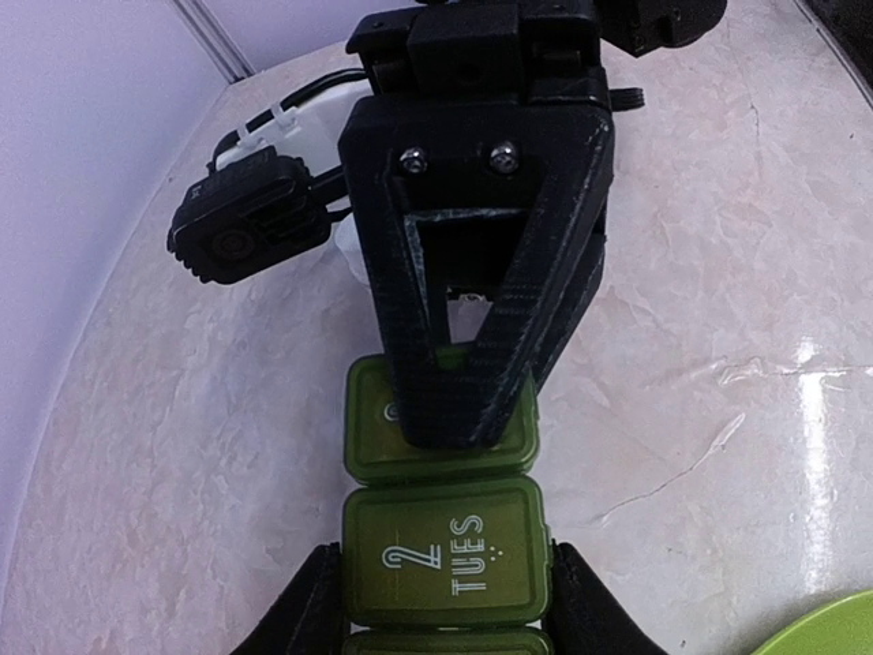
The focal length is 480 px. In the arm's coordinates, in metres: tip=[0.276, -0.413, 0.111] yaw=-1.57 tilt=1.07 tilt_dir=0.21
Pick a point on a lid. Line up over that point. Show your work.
Lid: pixel (446, 556)
Going straight down, the gripper lands at: (443, 567)
Error right in the picture ≈ 0.005 m
Error up in the picture ≈ 0.001 m
Picture right, in the arm's axes = (cos(yaw), sin(yaw)) = (cos(-1.57), sin(-1.57)) = (0.001, -1.000)
Picture up, in the arm's axes = (-sin(yaw), cos(yaw)) = (1.000, 0.001)
Move = error right × picture right + error up × picture up = 0.005 × (0.001, -1.000) + 0.001 × (1.000, 0.001) = (0.001, -0.005) m
Target = tip + move = (0.276, -0.413) + (0.001, -0.005) = (0.277, -0.418) m
Distance to move = √(0.001² + (-0.005)²) = 0.005 m
Lined up already (within 0.02 m)? 0.005 < 0.02, so yes
